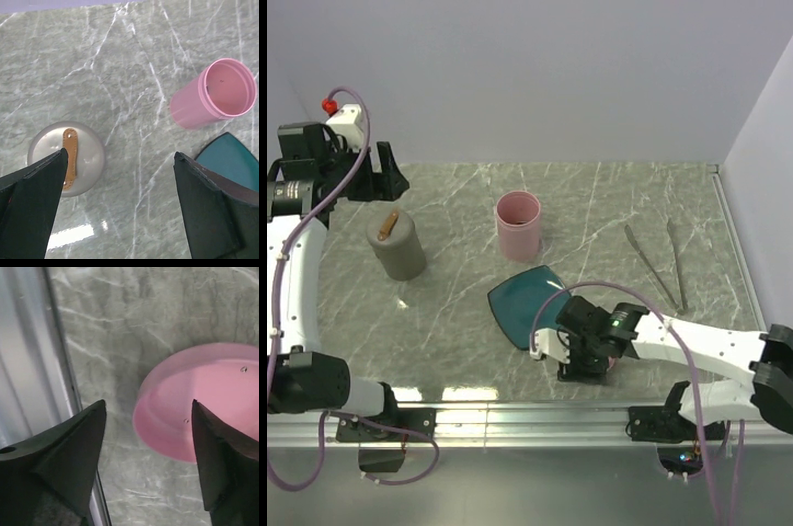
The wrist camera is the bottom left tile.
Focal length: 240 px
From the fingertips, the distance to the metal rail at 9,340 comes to 10.3 centimeters.
